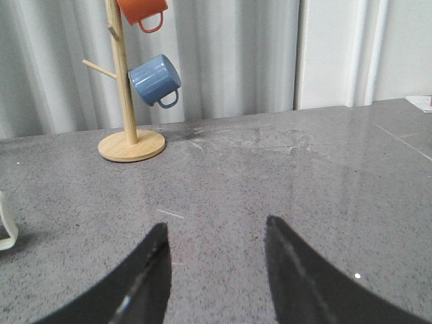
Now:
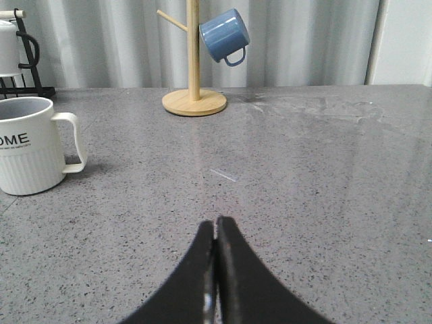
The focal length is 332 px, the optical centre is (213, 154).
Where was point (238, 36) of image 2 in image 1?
[168, 81]
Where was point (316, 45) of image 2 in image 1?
[246, 77]
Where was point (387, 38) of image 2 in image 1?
[308, 67]
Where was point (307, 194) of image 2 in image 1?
[247, 240]
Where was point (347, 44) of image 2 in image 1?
[273, 75]
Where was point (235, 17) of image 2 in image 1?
[163, 63]
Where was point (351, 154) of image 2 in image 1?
[285, 189]
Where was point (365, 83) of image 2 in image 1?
[294, 108]
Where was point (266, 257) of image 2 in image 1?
[211, 320]
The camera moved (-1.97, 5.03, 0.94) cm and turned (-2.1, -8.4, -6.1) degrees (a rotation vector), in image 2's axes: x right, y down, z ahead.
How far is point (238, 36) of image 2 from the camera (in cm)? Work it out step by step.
In image 1: (168, 81)
Lens distortion: small
Without the rotation = (168, 81) rotated by (2.1, 8.4, 6.1) degrees = (225, 67)
Disparity in y = 67 - 36 = 31 px
Pixels from centre = 67 - 154 = -87 px
Depth = (focal length * move down - pixels from centre * move ahead) / disparity = (332 * 5.03 - (-87) * 0.94) / 31 = (1669.96 - (-81.78)) / 31 = 1751.74 / 31 = 56.5 cm
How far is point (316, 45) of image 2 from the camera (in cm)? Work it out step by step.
In image 1: (246, 77)
Lens distortion: small
Without the rotation = (246, 77) rotated by (2.1, 8.4, 6.1) degrees = (306, 68)
Disparity in y = 68 - 45 = 23 px
Pixels from centre = 68 - 154 = -86 px
Depth = (focal length * move down - pixels from centre * move ahead) / disparity = (332 * 5.03 - (-86) * 0.94) / 23 = (1669.96 - (-80.84)) / 23 = 1750.8 / 23 = 76.1 cm
